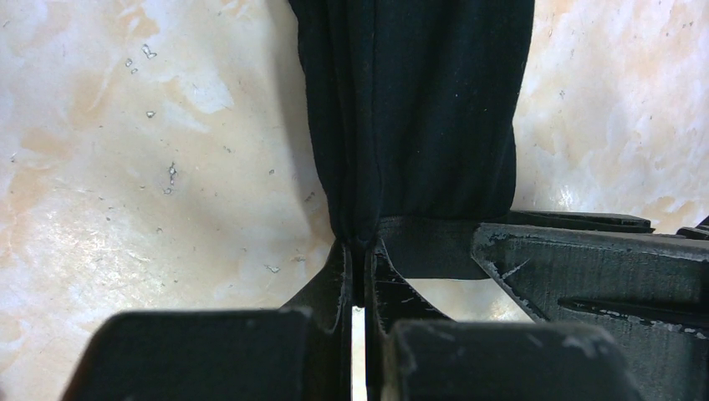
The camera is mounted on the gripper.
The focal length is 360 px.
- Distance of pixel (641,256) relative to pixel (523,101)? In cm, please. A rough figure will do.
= 9
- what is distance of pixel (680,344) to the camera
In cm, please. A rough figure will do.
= 11
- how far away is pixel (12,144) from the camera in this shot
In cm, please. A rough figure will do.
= 11
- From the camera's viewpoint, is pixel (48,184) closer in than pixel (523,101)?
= yes
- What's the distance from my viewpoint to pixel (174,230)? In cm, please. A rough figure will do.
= 13
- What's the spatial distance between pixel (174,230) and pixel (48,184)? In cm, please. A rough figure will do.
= 4
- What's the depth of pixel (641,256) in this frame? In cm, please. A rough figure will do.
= 11
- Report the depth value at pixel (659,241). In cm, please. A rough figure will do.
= 11
